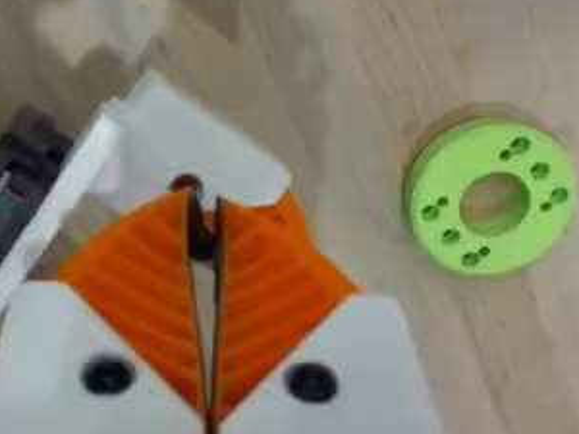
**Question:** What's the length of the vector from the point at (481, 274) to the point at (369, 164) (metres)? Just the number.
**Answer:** 0.099

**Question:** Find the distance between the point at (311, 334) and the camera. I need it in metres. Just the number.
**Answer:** 0.128

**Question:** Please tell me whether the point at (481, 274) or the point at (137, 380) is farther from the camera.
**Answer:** point at (481, 274)

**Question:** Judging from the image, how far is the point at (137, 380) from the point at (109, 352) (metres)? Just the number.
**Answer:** 0.009

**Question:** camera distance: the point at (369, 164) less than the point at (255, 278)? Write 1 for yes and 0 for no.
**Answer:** 0

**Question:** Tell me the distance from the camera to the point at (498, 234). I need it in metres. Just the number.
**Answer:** 0.407

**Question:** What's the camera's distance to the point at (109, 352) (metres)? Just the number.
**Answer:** 0.120

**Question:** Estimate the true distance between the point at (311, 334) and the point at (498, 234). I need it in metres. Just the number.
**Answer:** 0.300

